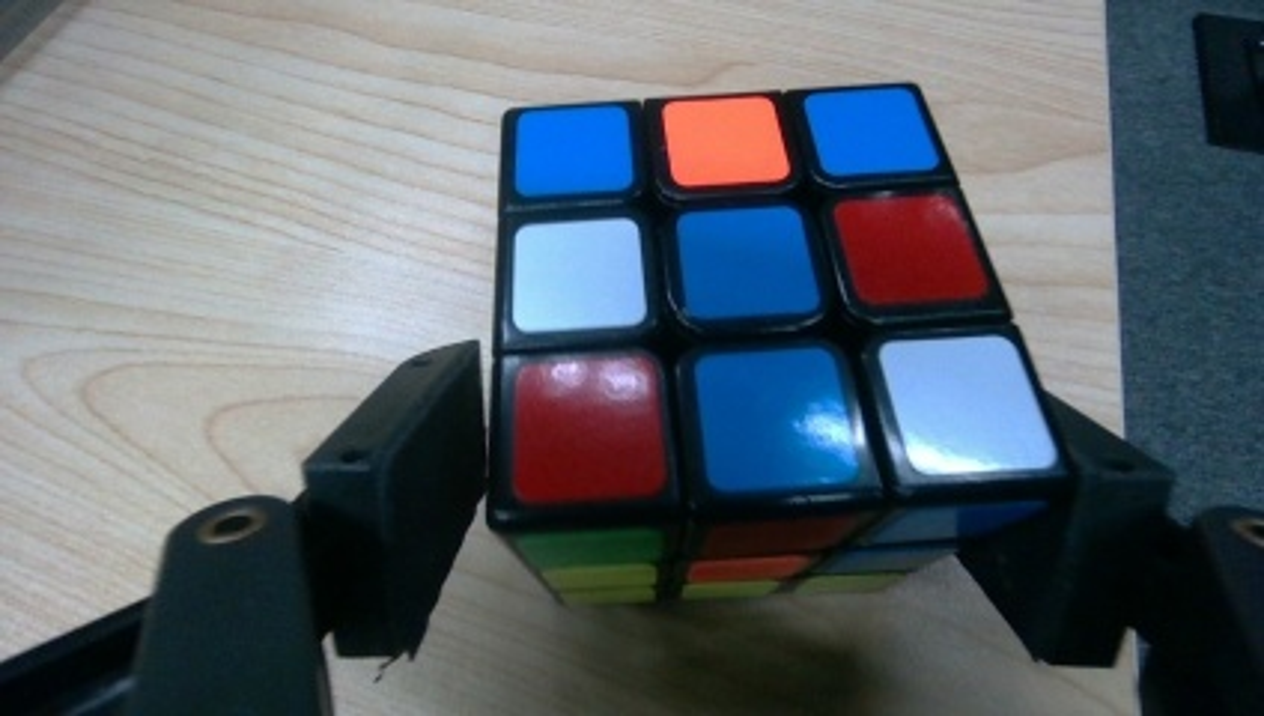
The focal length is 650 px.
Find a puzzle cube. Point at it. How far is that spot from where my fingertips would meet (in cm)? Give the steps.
Where the fingertips would meet: at (682, 395), depth ≈ 11.2 cm
Puzzle cube: at (770, 419), depth ≈ 6.2 cm
Ahead = object depth - fingertip depth = 6.2 - 11.2 = -5.0 cm
Right of the fingertips ≈ 0.4 cm
Down from the fingertips ≈ -0.1 cm
Total distance = √(ahead² + right² + down²) = √((-5.0)² + 0.4² + (-0.1)²) = 5.0 cm
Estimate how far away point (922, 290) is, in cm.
6.8
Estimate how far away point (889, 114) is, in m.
0.080
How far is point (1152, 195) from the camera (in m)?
0.916
